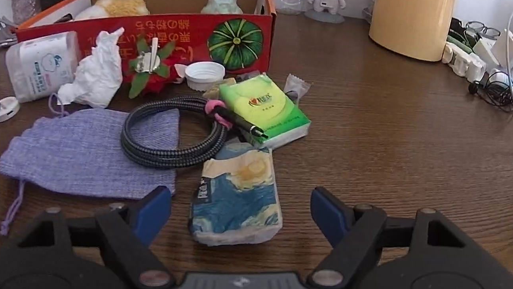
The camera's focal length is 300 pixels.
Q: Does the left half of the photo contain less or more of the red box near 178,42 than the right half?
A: More
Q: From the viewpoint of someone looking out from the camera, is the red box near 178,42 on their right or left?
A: Left
